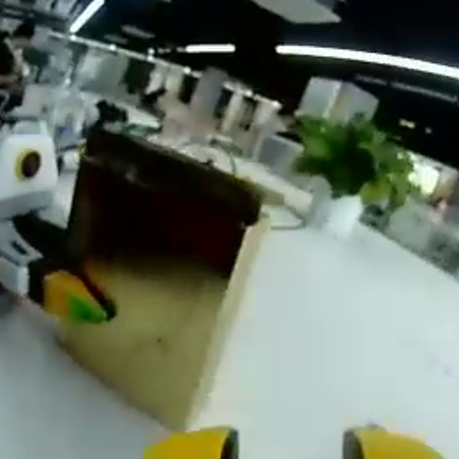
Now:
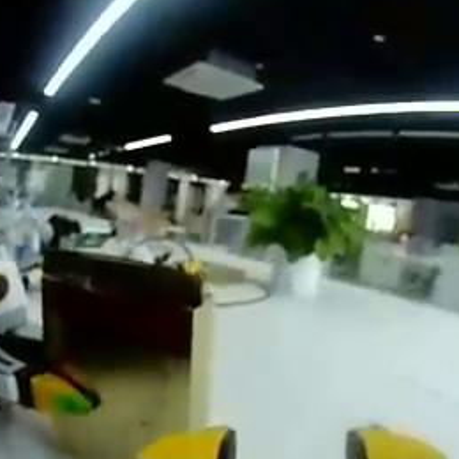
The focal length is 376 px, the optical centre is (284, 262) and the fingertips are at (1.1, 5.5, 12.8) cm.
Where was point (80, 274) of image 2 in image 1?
[126, 161]
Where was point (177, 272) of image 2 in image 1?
[237, 181]
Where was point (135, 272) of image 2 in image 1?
[190, 170]
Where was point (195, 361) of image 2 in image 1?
[233, 282]
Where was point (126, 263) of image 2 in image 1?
[180, 159]
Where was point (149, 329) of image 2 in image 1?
[191, 236]
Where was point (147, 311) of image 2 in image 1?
[193, 215]
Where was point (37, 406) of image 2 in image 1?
[47, 306]
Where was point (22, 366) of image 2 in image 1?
[38, 257]
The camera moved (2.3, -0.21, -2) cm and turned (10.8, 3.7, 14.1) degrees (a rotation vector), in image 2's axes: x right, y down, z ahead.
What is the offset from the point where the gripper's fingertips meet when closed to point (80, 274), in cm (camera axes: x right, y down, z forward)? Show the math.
Match in image 1: (126, 161)
Lens distortion: too large to triangulate
Estimated depth ~ 21.7 cm
Right of the camera ~ -13.2 cm
Down from the camera ~ 0.8 cm
Offset = (right, down, depth) - fingertips = (-13.2, 0.8, 21.7) - (1.1, 5.5, 12.8) = (-14.3, -4.7, 8.9) cm
If I closed now, would that point be between the fingertips? no
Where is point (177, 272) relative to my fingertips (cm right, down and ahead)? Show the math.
Match in image 1: (237, 181)
Lens distortion: too large to triangulate
Estimated depth ~ 21.3 cm
Right of the camera = (x - centre x) * depth / focal length = (177 - 284) * 21.3 / 376 = -6.1 cm
Down from the camera = (y - centre y) * depth / focal length = (272 - 262) * 21.3 / 376 = 0.6 cm
Offset = (right, down, depth) - fingertips = (-6.1, 0.6, 21.3) - (1.1, 5.5, 12.8) = (-7.2, -4.9, 8.5) cm
If I closed now, would that point be between the fingertips? no
